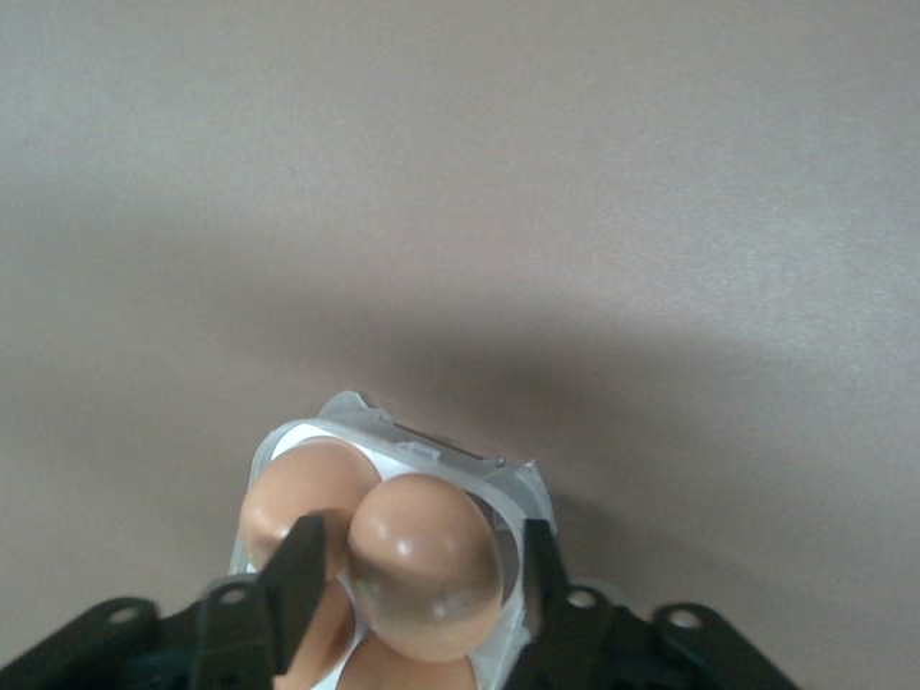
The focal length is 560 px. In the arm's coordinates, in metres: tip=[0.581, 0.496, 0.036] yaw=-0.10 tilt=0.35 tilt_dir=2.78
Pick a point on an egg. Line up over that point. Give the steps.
Egg: pixel (427, 561)
Going straight down, the gripper lands at: (426, 549)
Gap right in the picture ≈ 0.007 m
Gap up in the picture ≈ 0.004 m
Picture right, in the arm's axes = (cos(yaw), sin(yaw)) = (cos(-0.10), sin(-0.10)) = (0.995, -0.100)
Picture up, in the arm's axes = (-sin(yaw), cos(yaw)) = (0.100, 0.995)
Move = gap right × picture right + gap up × picture up = 0.007 × (0.995, -0.100) + 0.004 × (0.100, 0.995) = (0.007, 0.003) m
New position = tip + move = (0.581, 0.496) + (0.007, 0.003) = (0.588, 0.499) m
Distance to move = √(0.007² + 0.003²) = 0.008 m
Lined up already (within 0.02 m)? 0.008 < 0.02, so yes
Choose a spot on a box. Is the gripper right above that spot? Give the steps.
Box: pixel (419, 442)
Going straight down, the gripper lands at: (426, 549)
Gap right in the picture ≈ -0.019 m
Gap up in the picture ≈ 0.024 m
Picture right, in the arm's axes = (cos(yaw), sin(yaw)) = (cos(-0.10), sin(-0.10)) = (0.995, -0.100)
Picture up, in the arm's axes = (-sin(yaw), cos(yaw)) = (0.100, 0.995)
Move = gap right × picture right + gap up × picture up = -0.019 × (0.995, -0.100) + 0.024 × (0.100, 0.995) = (-0.017, 0.026) m
New position = tip + move = (0.581, 0.496) + (-0.017, 0.026) = (0.564, 0.522) m
Distance to move = √((-0.017)² + 0.026²) = 0.031 m
Lined up (within 0.02 m)? 0.031 ≥ 0.02, so no
